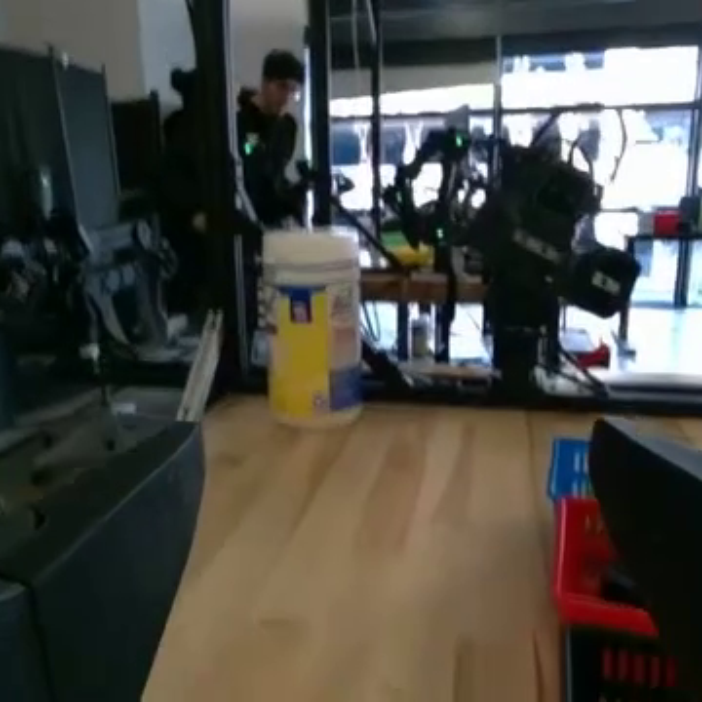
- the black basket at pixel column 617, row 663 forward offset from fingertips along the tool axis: 129 millimeters
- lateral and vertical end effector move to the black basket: right: 113 millimeters; down: 187 millimeters
